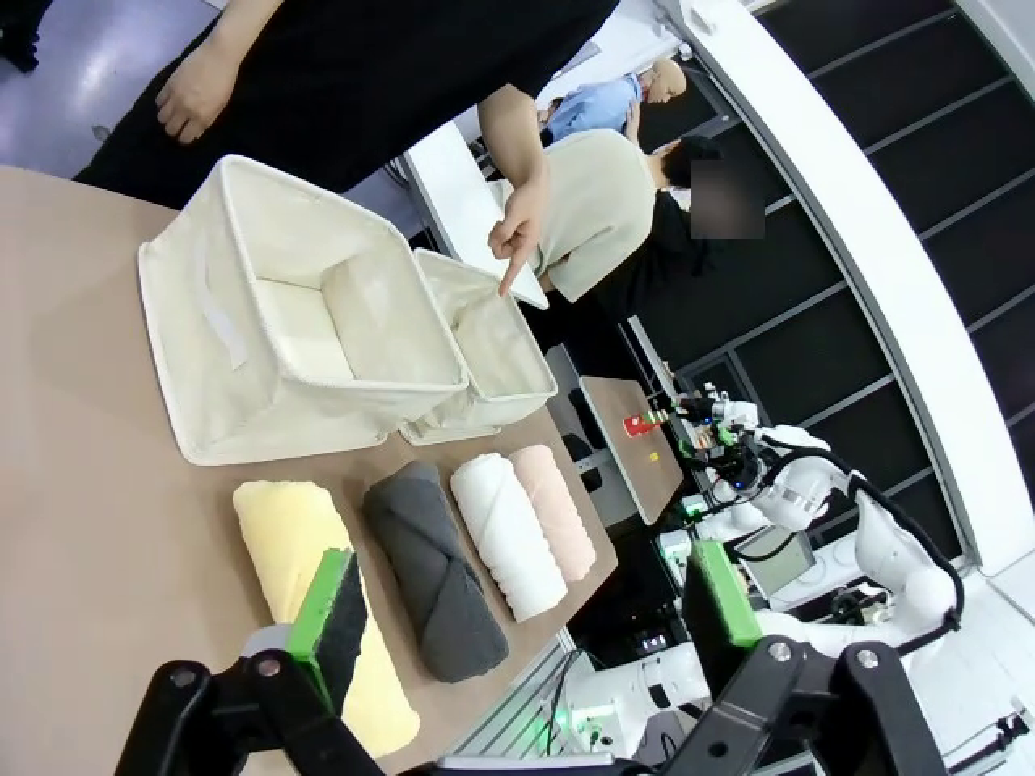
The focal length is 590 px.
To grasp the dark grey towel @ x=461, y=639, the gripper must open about 6.8 cm.
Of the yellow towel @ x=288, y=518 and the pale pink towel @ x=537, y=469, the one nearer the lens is the yellow towel.
